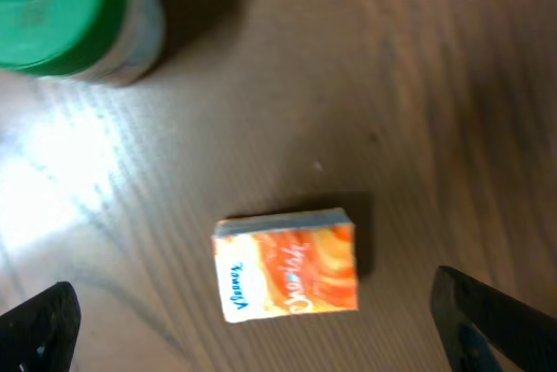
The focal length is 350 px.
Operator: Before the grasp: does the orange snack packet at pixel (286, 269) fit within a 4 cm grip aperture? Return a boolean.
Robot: False
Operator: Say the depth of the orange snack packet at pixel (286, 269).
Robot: About 18.0 cm
